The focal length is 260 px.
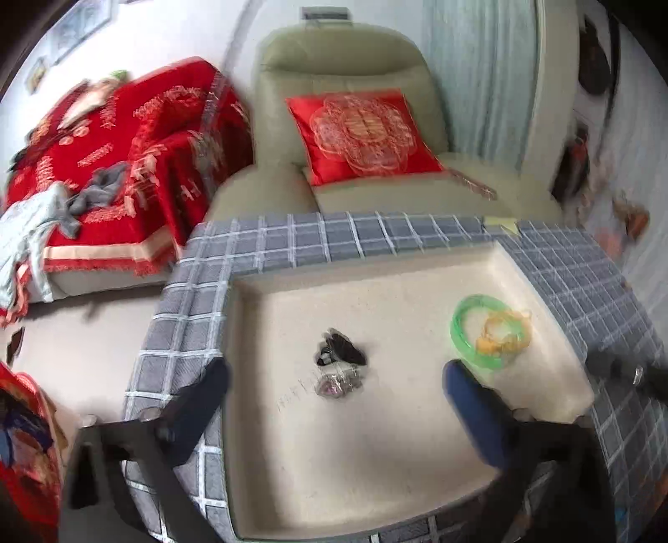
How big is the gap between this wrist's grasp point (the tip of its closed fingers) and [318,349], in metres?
0.07

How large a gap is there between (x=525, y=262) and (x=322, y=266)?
273 mm

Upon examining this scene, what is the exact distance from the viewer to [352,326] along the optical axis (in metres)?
0.22

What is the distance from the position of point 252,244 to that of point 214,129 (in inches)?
33.54

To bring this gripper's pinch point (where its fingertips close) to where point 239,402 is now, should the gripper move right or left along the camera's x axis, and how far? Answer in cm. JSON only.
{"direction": "left", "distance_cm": 7.2}

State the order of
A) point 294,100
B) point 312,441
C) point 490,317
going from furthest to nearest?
point 294,100, point 490,317, point 312,441

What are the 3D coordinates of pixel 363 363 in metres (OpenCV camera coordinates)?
(0.020, 0.060, 0.190)

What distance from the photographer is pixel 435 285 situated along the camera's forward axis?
0.25 metres

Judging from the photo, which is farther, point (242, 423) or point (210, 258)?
point (210, 258)

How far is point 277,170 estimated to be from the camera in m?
0.64

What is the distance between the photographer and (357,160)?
2.112ft

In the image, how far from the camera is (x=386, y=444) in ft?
0.49

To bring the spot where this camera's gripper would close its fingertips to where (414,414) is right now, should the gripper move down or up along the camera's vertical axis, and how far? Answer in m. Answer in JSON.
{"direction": "down", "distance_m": 0.058}

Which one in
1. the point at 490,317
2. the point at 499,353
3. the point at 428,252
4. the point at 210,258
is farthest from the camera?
the point at 210,258

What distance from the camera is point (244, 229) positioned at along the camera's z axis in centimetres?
32.3

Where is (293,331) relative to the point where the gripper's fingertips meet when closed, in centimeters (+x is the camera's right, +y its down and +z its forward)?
(-3.7, 0.4, 8.3)

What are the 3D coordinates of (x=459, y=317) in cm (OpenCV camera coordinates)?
(11.0, 2.9, 21.3)

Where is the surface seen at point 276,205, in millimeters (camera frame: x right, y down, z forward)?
(-119, -156, 478)

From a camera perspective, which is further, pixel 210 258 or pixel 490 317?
pixel 210 258

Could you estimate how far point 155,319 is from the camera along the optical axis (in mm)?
217

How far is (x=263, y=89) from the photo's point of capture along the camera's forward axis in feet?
2.33

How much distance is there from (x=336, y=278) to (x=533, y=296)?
206 mm

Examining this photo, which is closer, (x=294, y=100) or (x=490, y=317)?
(x=490, y=317)

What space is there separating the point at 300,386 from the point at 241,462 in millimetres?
73

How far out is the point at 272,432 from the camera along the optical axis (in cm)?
15.5

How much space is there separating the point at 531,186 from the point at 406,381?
79.9 cm

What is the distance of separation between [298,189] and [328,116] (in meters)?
0.29
